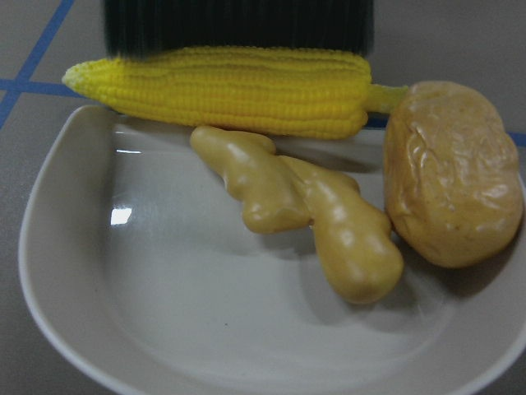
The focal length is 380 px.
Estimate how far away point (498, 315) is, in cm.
15.4
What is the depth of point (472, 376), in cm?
13.6
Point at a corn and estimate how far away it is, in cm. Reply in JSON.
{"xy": [274, 90], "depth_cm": 20.1}
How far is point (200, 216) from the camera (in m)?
0.215
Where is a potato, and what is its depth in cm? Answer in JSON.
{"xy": [454, 188], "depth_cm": 15.5}
